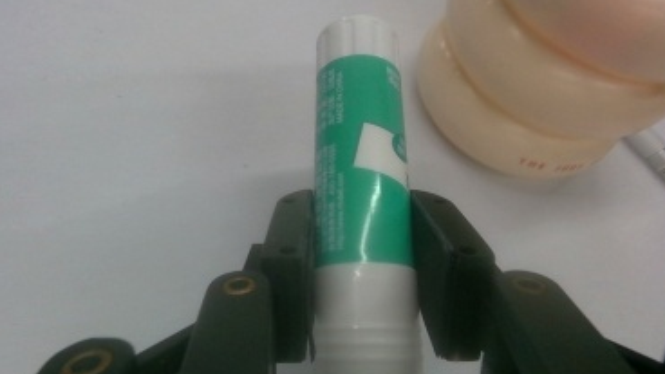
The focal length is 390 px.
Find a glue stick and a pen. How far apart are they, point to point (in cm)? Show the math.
Glue stick: at (367, 311), depth ≈ 7.6 cm
Pen: at (646, 143), depth ≈ 21.0 cm
Gap across the image ≈ 17.4 cm
Depth gap = 21.0 - 7.6 = 13.4 cm
Total distance = √(gap across the image² + depth gap²) = √(17.4² + 13.4²) = 22.0 cm
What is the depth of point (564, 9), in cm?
11.9
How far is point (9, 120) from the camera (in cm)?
15.8
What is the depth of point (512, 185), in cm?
19.0
